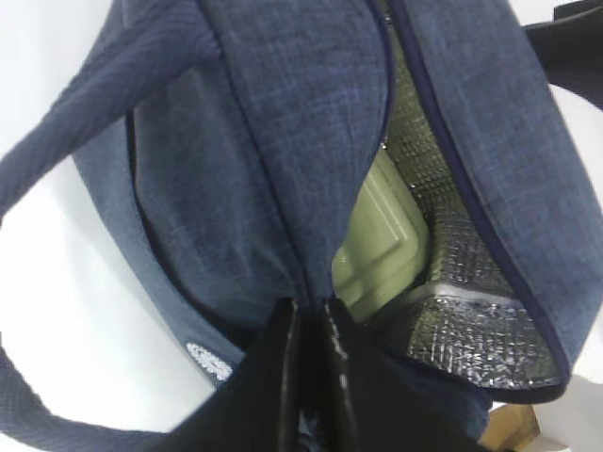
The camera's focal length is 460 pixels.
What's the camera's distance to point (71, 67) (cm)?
28.4 cm.

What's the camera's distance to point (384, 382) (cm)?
7.9 cm.

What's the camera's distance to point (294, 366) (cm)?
9.0 cm.

